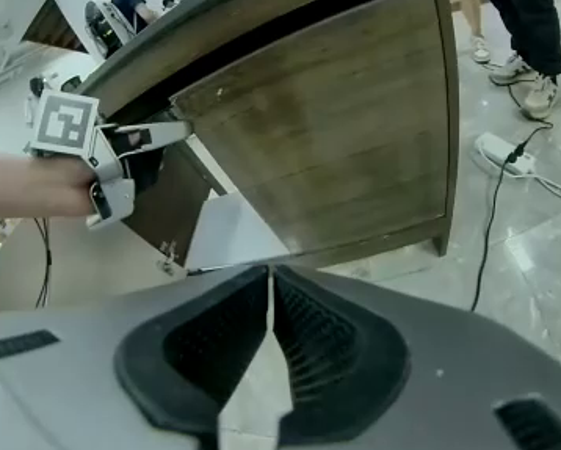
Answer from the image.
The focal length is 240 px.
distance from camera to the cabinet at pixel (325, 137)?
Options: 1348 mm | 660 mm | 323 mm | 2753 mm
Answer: 323 mm
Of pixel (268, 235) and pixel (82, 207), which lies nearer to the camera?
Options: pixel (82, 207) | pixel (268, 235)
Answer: pixel (82, 207)
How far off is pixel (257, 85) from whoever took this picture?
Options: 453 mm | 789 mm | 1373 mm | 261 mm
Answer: 261 mm
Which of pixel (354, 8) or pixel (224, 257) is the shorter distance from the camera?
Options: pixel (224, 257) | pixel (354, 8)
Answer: pixel (354, 8)
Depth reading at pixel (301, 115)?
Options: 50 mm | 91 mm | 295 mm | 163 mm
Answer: 295 mm
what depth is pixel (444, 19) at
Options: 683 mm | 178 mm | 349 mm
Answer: 178 mm
